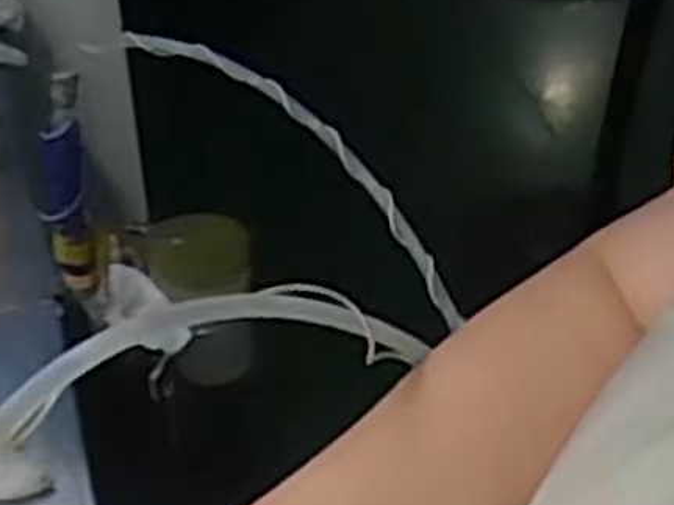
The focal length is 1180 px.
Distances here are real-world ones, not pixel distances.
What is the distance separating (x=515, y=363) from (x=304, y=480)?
73mm

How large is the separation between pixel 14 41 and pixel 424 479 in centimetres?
82.6

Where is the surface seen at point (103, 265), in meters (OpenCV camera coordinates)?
(-0.162, 0.009, 0.841)

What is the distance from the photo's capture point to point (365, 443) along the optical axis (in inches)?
13.64

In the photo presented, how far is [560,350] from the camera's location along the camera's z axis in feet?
1.157

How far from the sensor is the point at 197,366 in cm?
97.1

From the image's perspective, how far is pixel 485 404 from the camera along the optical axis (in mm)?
347

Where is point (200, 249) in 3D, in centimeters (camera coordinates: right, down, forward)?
(-10.4, -0.2, 91.7)

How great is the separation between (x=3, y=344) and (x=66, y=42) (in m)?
0.426

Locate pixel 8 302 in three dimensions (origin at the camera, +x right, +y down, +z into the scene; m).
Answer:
(-0.226, 0.035, 0.836)

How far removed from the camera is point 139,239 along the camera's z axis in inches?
36.91

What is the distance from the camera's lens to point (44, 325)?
0.822m

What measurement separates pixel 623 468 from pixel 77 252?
1.975 ft

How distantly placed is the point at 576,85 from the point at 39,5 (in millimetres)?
1475

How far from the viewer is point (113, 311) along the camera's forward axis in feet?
2.891

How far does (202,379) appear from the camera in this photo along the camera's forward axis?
98.5 centimetres

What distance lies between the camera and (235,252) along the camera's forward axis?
916 mm
